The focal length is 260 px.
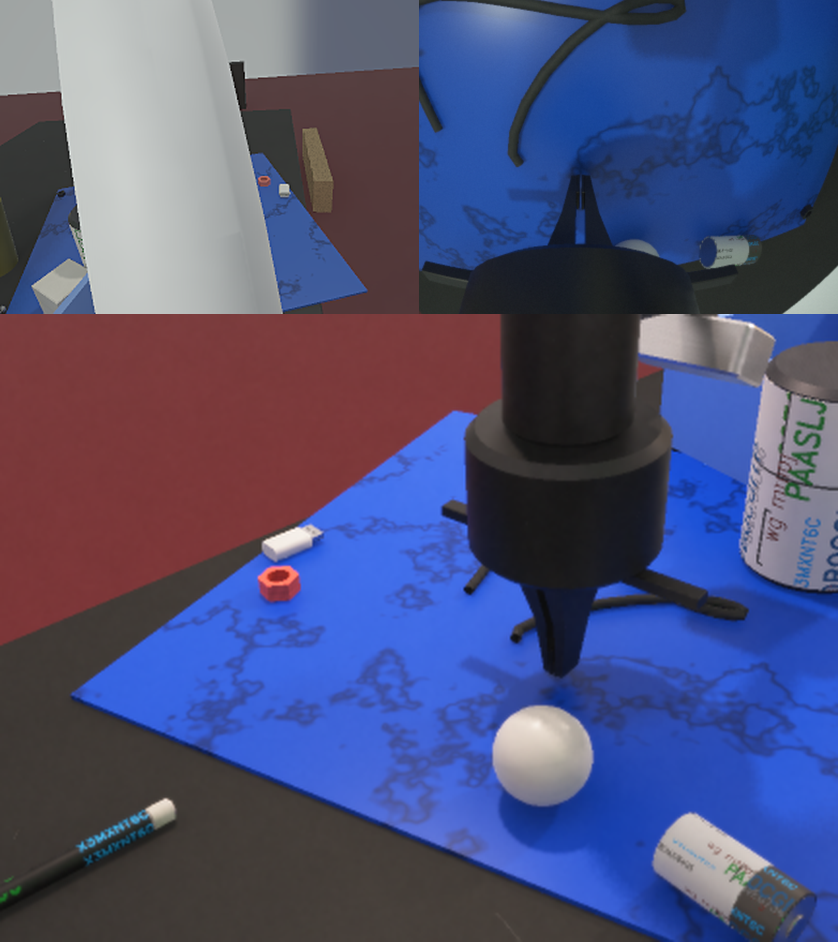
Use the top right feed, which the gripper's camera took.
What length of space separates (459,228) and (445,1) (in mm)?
159

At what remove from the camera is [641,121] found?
133 millimetres

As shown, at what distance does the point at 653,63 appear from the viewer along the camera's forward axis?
0.12 meters

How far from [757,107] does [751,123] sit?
0.42 inches

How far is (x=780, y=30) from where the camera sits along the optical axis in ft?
0.38

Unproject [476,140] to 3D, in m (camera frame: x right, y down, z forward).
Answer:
(-0.083, -0.007, 0.125)

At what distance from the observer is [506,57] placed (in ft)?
0.34

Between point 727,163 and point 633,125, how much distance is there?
7.0 cm

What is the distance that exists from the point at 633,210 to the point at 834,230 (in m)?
0.32

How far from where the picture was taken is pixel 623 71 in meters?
0.12

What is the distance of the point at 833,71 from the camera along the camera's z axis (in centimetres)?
13.5

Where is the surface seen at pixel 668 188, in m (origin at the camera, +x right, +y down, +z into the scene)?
(0.025, 0.020, 0.163)

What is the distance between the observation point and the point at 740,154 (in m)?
0.16

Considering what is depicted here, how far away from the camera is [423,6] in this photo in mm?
79

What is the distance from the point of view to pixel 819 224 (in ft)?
0.82

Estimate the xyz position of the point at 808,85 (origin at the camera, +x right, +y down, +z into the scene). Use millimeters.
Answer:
(120, -41, 138)
